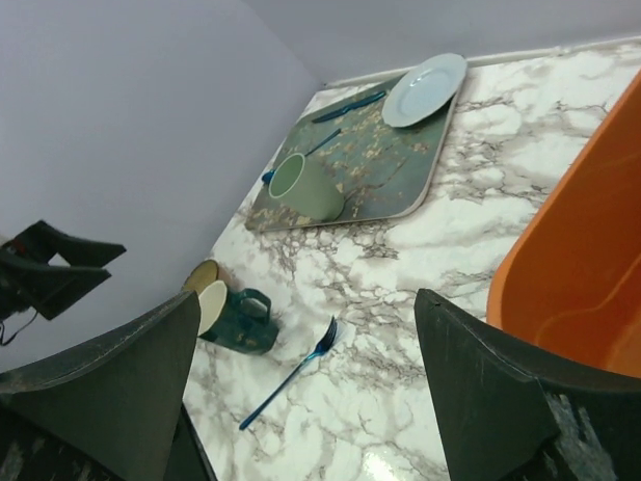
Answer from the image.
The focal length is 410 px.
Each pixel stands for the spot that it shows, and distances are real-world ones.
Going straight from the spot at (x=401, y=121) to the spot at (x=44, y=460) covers 64.7 cm.
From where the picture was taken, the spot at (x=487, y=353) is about 8.5 cm away.
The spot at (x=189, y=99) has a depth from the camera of 90.7 cm.
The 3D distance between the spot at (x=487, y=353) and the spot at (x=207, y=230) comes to 96.4 cm.
